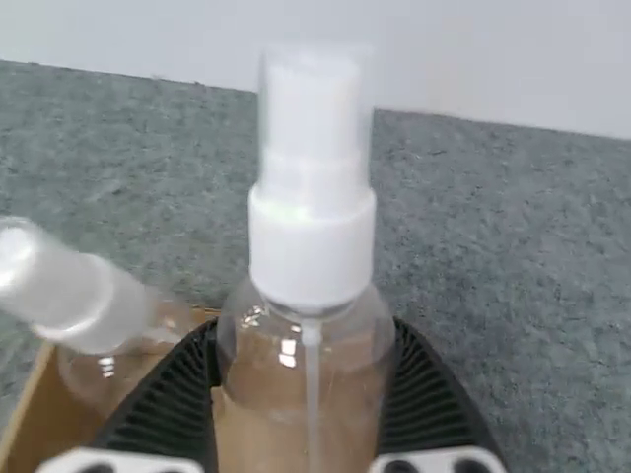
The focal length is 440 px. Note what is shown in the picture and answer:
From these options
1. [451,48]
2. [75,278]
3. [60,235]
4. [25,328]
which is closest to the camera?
[75,278]

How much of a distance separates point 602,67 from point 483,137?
0.10 metres

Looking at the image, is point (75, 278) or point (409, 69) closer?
point (75, 278)

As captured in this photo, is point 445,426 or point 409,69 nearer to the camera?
point 445,426

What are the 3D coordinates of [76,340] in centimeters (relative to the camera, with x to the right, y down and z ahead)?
(-8.1, 3.4, 14.6)

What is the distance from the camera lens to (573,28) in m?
0.31

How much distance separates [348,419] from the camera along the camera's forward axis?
11.4 cm

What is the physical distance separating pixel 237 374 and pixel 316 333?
0.079 ft

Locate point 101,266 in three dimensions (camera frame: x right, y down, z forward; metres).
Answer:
(-0.074, 0.010, 0.149)

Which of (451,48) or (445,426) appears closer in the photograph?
(445,426)

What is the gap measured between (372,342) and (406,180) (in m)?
0.23

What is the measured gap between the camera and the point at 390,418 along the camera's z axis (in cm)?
9.5

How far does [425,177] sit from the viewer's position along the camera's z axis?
0.33 metres

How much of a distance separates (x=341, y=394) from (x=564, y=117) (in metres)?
0.34

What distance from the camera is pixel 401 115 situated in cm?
35.9

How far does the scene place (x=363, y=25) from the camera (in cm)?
32.8

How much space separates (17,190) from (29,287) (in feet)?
0.70

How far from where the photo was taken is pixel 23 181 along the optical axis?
0.976 feet

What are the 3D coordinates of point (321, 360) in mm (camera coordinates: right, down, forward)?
(-1, 30, 108)

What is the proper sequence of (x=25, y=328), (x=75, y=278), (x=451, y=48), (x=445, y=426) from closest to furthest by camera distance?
(x=445, y=426)
(x=75, y=278)
(x=25, y=328)
(x=451, y=48)

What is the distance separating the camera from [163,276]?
274mm

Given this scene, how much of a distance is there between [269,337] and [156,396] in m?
0.03

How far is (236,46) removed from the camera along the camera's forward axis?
0.35m
